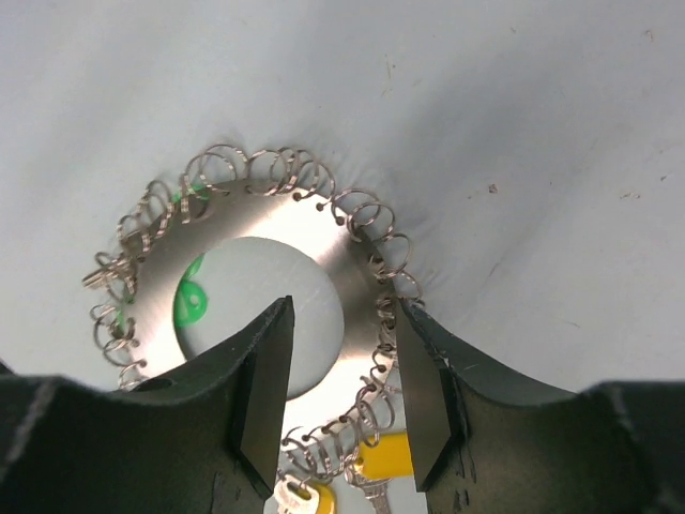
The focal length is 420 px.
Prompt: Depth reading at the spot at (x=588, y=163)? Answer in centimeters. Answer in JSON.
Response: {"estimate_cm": 17.9}

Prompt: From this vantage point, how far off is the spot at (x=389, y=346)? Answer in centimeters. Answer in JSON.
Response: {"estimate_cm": 20.2}

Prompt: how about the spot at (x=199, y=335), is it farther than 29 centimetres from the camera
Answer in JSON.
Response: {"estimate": false}

